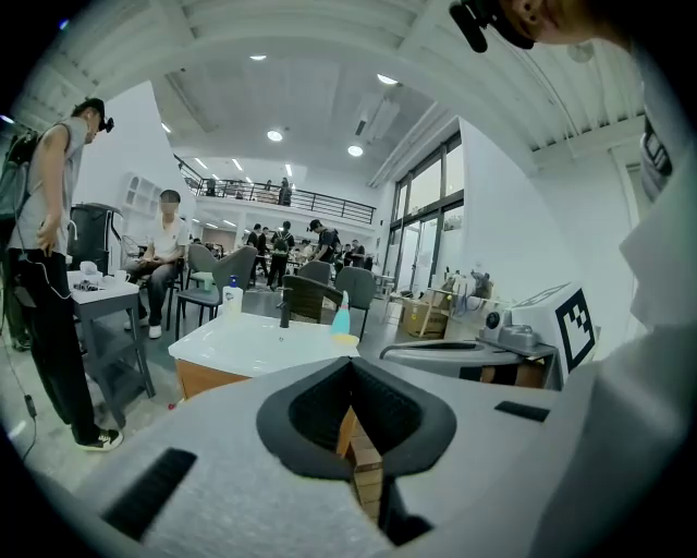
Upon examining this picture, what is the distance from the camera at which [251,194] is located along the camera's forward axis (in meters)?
5.291

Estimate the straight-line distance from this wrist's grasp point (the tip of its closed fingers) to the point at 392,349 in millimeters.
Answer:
32

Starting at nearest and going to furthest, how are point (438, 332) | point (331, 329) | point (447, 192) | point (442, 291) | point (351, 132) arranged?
point (331, 329), point (442, 291), point (438, 332), point (447, 192), point (351, 132)

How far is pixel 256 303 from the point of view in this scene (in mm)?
2646

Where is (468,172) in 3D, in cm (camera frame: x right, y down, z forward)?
(219.0, -186.1, 228.3)

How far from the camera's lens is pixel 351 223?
5717 millimetres

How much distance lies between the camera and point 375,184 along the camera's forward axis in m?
5.903

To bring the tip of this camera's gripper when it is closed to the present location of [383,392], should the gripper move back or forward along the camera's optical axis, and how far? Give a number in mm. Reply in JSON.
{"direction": "back", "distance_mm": 41}

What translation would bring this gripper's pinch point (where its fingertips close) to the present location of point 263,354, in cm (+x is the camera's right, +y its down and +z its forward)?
(-28.7, 20.8, 36.4)

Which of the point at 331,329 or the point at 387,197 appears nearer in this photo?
the point at 331,329

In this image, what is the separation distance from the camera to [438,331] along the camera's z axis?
90.63 inches

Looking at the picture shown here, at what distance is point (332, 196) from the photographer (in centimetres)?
584.7

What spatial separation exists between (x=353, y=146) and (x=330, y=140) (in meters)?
0.850

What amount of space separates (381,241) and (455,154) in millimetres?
3460

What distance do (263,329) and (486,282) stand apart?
1.809m

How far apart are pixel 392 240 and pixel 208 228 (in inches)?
276.17

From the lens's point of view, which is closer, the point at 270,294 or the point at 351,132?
the point at 270,294

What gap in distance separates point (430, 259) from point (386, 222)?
8.681 ft

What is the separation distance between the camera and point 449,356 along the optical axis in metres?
0.098

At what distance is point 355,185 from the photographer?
19.398 feet

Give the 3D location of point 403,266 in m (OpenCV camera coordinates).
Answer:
(1.629, -0.262, 4.653)

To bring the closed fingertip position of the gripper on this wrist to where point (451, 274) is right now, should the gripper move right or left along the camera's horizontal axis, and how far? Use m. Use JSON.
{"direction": "right", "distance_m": 1.333}

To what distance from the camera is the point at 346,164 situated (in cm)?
550.4

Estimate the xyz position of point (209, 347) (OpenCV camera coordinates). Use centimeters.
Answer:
(-43.7, 22.8, 40.5)

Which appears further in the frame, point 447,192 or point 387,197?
point 387,197

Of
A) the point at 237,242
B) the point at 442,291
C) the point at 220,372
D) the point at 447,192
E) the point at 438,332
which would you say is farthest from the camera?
the point at 237,242

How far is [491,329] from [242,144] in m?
7.526
